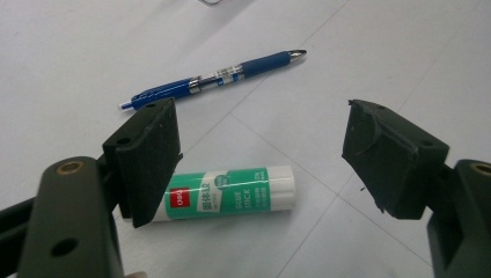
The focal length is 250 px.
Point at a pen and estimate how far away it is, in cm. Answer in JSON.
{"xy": [187, 87], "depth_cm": 18.9}
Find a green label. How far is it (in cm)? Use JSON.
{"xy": [215, 194], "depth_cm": 13.4}
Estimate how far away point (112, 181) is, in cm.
7.5
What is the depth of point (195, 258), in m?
0.142
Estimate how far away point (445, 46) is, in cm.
20.3
